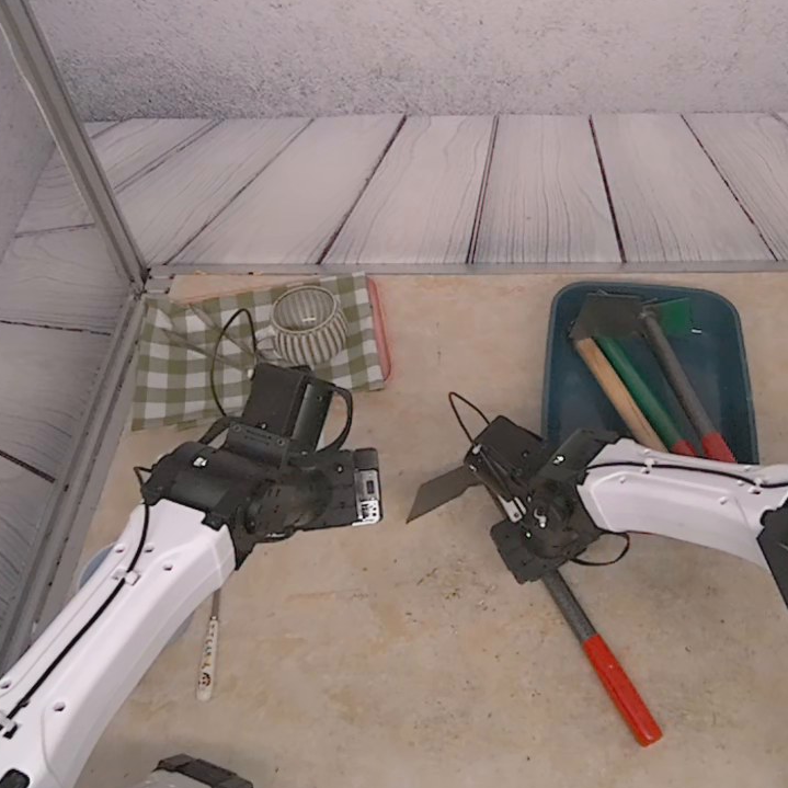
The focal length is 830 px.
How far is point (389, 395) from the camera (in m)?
1.091
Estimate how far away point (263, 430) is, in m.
0.618
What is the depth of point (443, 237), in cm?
123.4
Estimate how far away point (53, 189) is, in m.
1.059
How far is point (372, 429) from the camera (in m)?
1.059
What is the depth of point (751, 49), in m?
1.011
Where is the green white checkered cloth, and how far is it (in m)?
(197, 349), 1.126 m
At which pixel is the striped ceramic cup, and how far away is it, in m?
(309, 328), 1.062 m
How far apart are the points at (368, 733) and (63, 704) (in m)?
0.454
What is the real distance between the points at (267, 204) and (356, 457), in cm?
57.0
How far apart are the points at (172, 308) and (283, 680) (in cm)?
54.8
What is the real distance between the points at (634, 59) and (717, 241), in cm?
34.8
